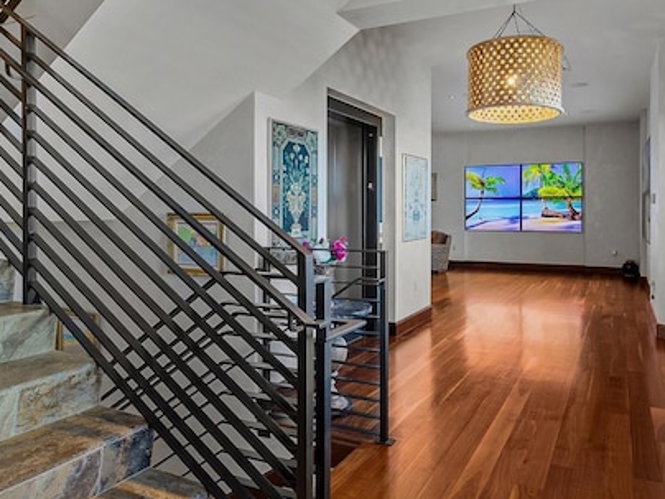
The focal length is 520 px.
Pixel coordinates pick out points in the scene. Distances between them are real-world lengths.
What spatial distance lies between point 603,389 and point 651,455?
3.27 ft

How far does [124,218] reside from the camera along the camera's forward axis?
5.88ft

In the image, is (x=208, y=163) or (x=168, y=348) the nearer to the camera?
(x=168, y=348)

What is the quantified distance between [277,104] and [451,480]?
8.53ft

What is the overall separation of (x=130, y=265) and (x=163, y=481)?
2.60 m

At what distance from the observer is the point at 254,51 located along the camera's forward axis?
3092mm

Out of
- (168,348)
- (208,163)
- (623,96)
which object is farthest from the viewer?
(623,96)

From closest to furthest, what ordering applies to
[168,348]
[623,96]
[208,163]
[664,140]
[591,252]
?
1. [168,348]
2. [208,163]
3. [664,140]
4. [623,96]
5. [591,252]

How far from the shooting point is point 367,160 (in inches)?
204

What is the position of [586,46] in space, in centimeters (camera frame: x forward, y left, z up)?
(512, -267, 213)

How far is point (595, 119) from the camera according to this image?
29.2ft

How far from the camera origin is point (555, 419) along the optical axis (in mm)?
3018

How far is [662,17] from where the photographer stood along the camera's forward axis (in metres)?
4.24

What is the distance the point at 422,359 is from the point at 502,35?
10.3 feet

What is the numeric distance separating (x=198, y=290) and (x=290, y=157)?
7.50 ft

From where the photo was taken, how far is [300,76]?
351 cm

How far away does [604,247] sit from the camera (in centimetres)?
942

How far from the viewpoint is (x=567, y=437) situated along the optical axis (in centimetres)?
277

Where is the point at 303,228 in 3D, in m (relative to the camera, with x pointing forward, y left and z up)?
(3.93, 0.20, 0.16)

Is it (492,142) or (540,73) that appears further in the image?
(492,142)

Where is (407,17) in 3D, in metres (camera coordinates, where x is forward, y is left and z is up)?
(3.20, -0.48, 1.47)

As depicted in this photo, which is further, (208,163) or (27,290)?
(208,163)

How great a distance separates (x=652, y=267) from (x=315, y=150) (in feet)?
14.1
